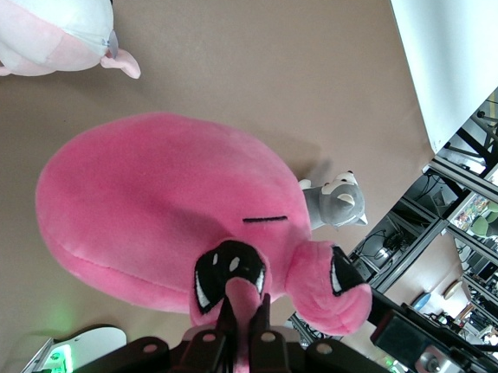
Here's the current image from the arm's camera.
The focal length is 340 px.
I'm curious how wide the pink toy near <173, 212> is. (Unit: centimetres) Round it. 12
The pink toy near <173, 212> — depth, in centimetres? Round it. 19
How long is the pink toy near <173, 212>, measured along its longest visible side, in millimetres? 196
